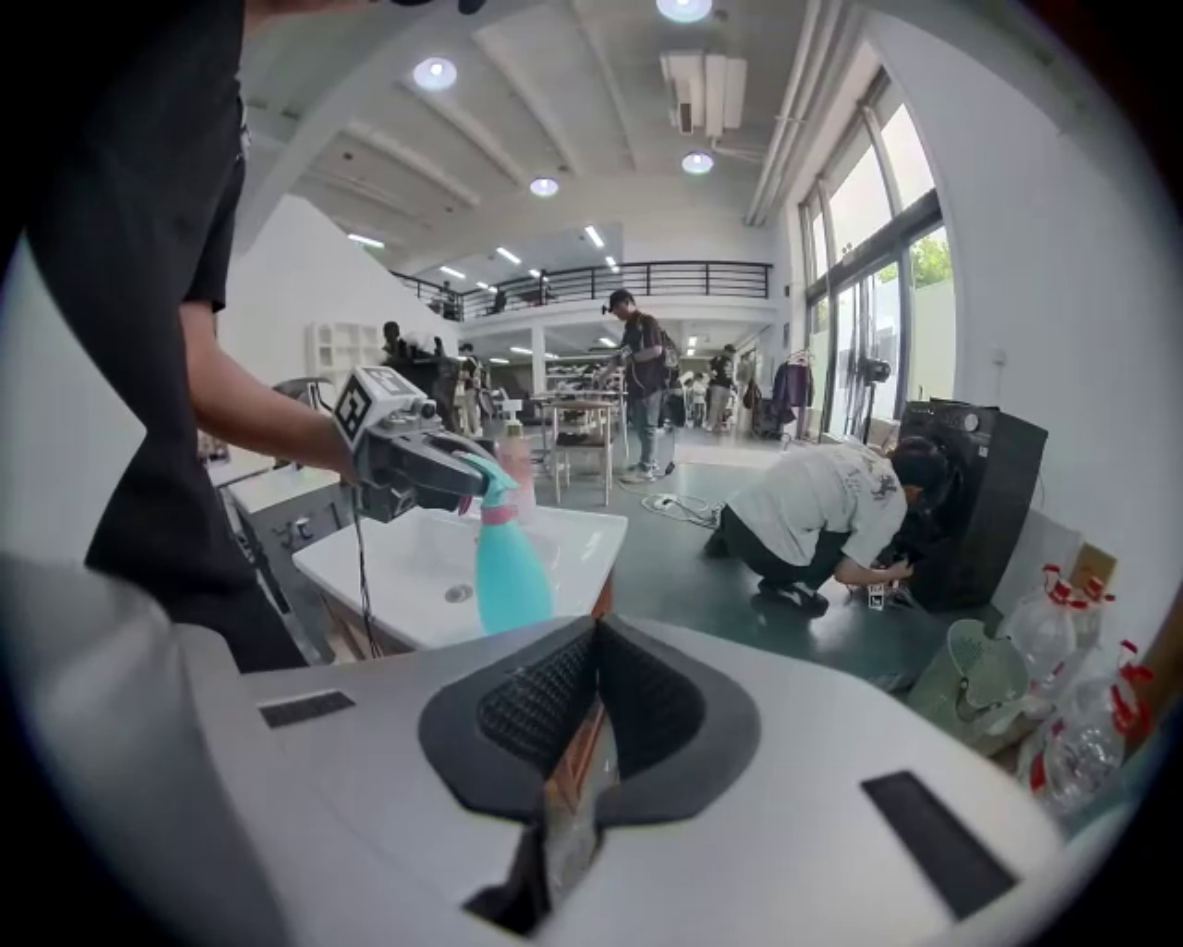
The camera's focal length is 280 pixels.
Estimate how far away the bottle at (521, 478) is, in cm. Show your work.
Actual span ≈ 20.3 cm
Edges: (504, 424), (533, 514)
Apparent span = sqrt((533 - 504)^2 + (514 - 424)^2) = 95 px
Distance = focal length * actual span / apparent span = 280 * 20.3 / 95 = 59.8 cm
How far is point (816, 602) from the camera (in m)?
0.87
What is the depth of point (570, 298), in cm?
652.4
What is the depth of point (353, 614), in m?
0.32
